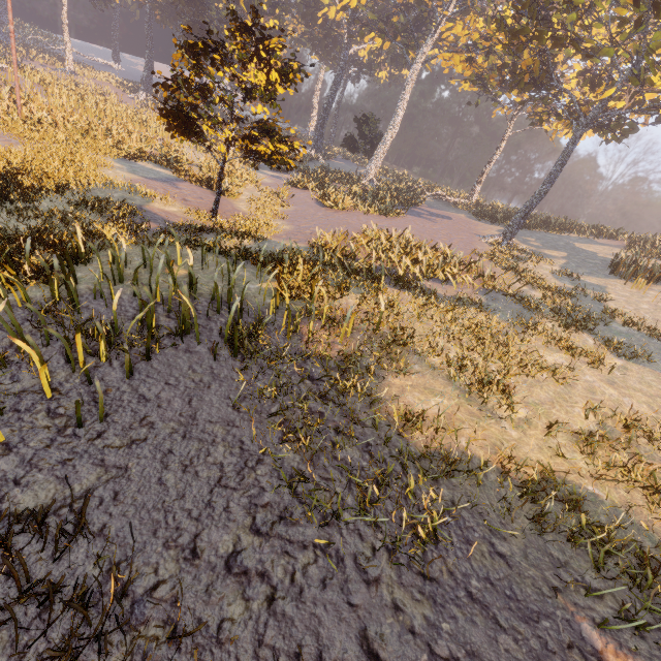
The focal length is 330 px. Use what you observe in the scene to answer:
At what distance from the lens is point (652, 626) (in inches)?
143

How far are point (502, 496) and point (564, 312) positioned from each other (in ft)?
33.1

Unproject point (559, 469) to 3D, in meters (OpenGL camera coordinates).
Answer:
(3.76, -2.29, -5.44)

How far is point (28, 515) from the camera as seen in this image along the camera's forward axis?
3246 mm

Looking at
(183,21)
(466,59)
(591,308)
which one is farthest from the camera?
(183,21)

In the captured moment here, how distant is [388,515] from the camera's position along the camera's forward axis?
13.9 feet

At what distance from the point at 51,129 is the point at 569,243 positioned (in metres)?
34.6

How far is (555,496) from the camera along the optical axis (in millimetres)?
4922

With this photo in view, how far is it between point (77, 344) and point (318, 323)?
4801mm

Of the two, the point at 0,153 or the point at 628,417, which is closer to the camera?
the point at 628,417

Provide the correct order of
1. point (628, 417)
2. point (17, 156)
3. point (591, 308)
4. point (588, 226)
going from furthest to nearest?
point (588, 226)
point (17, 156)
point (591, 308)
point (628, 417)

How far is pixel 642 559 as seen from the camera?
430cm

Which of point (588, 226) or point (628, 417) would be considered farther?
point (588, 226)

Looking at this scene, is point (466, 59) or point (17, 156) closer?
point (17, 156)

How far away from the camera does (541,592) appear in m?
3.75

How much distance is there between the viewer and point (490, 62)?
25.4 m

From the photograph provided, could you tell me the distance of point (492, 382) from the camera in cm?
706

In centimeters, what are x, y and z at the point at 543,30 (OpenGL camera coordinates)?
(1065, 1498, -1650)

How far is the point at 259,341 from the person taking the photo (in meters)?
6.92

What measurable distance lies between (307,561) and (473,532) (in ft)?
7.15

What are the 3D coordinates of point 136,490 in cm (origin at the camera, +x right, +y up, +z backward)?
(-229, -189, -391)

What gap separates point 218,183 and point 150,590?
1435cm

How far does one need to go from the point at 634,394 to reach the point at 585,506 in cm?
481
